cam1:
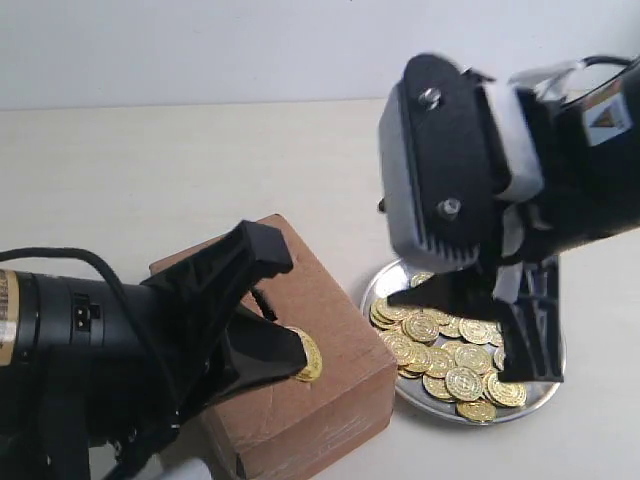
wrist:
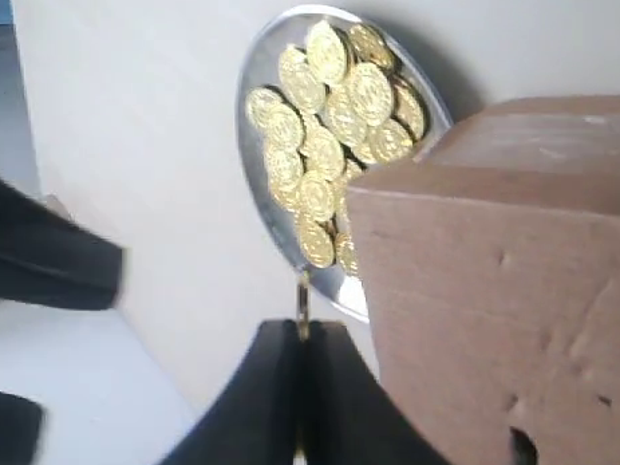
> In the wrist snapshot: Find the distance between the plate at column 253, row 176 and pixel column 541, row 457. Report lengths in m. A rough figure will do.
0.30 m
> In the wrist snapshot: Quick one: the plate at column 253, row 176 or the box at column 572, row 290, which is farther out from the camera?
the plate
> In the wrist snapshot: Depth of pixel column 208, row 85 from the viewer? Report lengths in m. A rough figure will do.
0.49 m
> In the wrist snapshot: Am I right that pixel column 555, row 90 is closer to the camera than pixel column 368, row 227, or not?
nope
